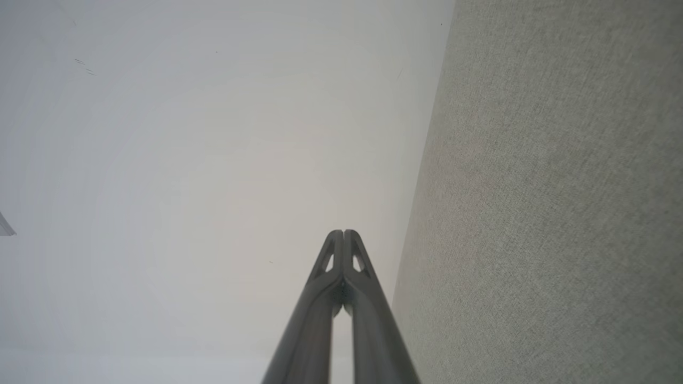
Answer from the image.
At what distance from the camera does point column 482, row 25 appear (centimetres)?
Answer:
22.7 cm
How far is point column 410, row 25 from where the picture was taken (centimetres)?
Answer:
46.8 cm
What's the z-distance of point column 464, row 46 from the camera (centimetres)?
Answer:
26.0 cm
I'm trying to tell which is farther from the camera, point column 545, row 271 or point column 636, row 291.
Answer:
point column 545, row 271
